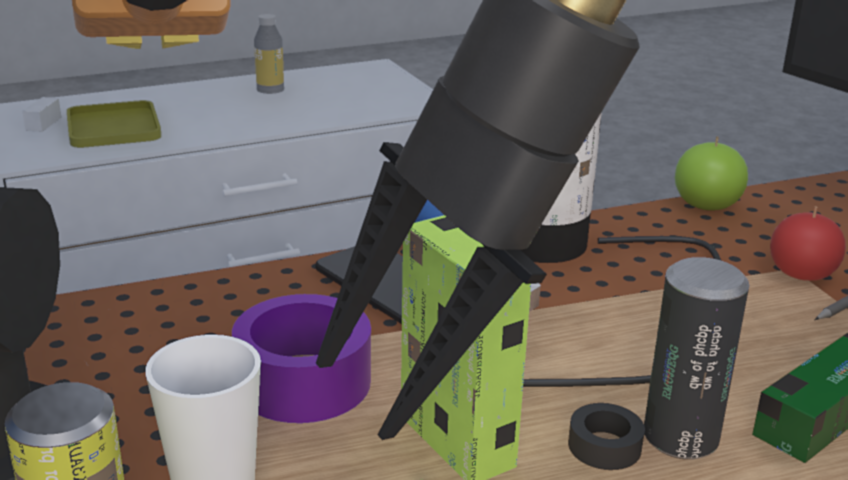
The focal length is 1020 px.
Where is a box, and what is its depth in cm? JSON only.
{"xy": [485, 374], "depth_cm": 63.8}
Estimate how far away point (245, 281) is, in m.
0.917
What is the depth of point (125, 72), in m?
4.024
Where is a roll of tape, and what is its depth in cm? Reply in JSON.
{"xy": [605, 448], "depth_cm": 68.4}
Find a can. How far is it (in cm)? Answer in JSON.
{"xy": [694, 356], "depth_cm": 66.2}
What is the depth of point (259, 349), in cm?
72.8
